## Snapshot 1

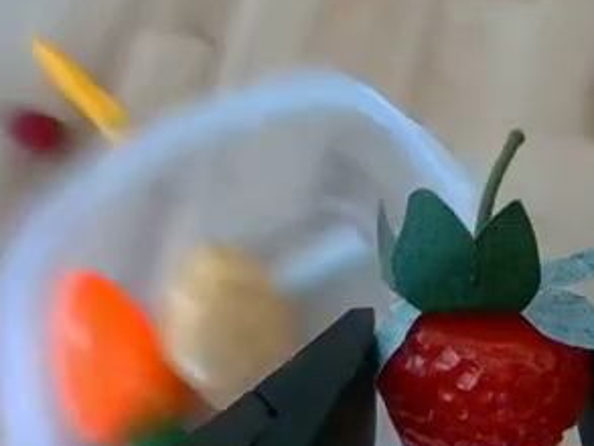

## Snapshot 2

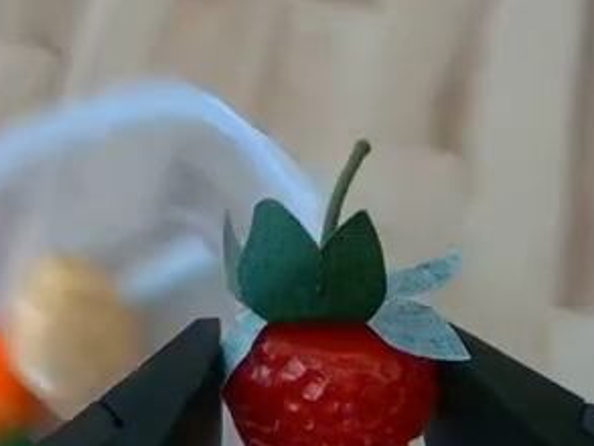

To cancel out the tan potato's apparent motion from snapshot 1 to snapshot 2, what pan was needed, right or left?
Left

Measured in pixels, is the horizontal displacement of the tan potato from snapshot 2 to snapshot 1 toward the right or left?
Right

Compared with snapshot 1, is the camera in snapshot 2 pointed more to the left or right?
Right

